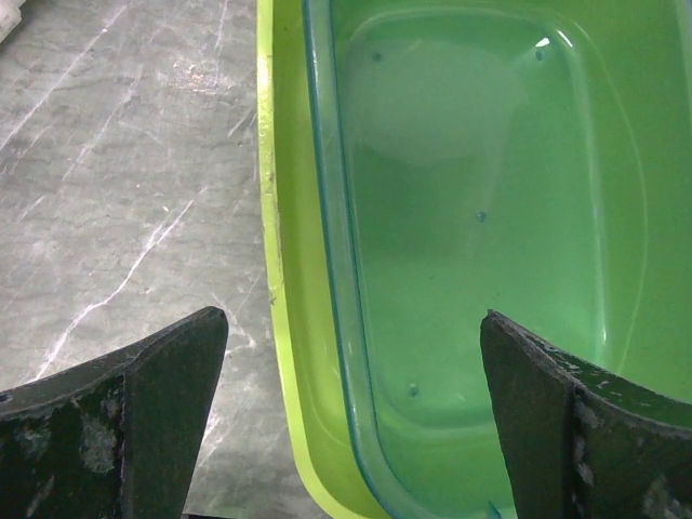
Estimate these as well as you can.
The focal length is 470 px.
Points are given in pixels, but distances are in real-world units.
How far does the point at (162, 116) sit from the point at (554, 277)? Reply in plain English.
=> It comes to 30.7 cm.
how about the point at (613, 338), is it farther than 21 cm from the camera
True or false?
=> True.
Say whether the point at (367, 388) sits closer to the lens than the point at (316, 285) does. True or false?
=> True.
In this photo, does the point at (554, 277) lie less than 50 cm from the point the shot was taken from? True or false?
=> True.
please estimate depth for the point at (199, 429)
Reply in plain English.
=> Roughly 13.1 cm from the viewpoint.
